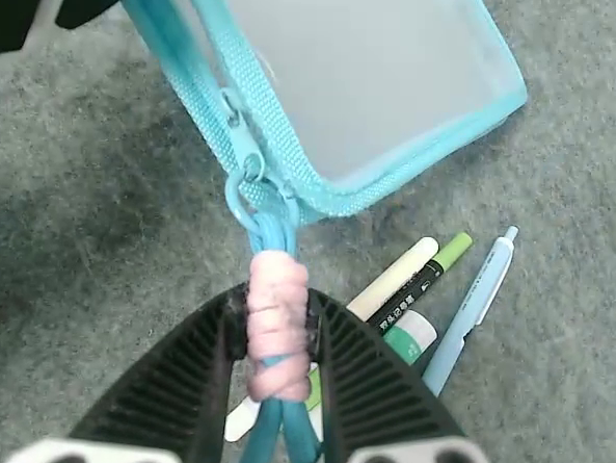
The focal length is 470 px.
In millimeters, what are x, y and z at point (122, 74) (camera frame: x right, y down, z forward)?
(-94, -79, 237)

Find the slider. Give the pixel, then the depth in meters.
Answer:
[242,144], 0.145 meters

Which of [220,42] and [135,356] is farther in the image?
[135,356]

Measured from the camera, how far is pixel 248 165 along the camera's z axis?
0.477 ft

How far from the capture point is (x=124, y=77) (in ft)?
0.777

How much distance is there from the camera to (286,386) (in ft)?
0.373

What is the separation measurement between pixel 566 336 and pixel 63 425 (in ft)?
0.855

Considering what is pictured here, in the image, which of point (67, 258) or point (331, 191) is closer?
point (331, 191)

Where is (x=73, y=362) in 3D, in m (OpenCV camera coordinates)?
(-0.104, 0.058, 0.210)

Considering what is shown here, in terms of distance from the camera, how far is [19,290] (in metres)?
0.211

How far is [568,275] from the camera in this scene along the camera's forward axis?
0.895 feet

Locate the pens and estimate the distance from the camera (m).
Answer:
(425, 292), 0.252 m

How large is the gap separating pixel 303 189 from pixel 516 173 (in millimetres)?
184

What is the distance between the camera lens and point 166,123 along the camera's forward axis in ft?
0.778

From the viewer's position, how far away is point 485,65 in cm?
28.0

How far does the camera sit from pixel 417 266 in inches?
9.62

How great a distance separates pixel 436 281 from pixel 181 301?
13.4 cm

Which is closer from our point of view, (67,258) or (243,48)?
(243,48)

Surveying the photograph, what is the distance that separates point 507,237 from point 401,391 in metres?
0.202
